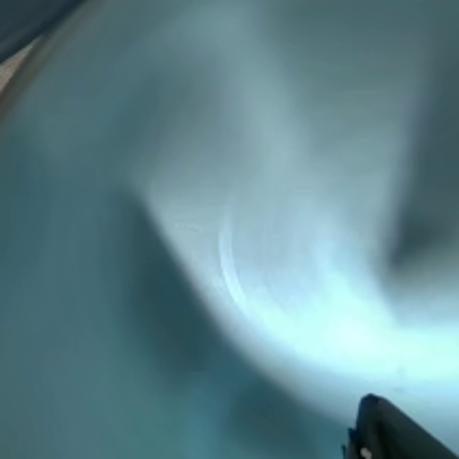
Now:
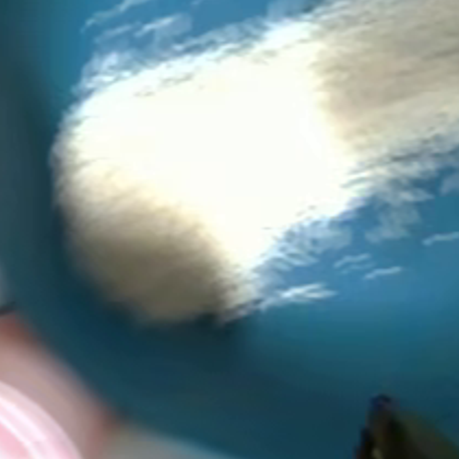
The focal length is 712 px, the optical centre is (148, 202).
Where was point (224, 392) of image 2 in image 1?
out of view
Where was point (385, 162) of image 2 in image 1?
out of view
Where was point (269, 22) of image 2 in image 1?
out of view
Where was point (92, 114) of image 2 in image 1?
out of view
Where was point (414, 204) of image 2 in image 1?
out of view
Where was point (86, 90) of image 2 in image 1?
out of view
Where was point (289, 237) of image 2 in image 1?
out of view
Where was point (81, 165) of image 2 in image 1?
out of view
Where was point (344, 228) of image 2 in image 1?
out of view
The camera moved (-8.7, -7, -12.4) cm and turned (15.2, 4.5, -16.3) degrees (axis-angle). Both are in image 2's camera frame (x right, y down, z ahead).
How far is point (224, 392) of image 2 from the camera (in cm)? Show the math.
In image 1: out of view, so can't triangulate
Estimated depth: about 21.2 cm
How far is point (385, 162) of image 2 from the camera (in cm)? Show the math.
In image 1: out of view, so can't triangulate
Estimated depth: about 21.9 cm
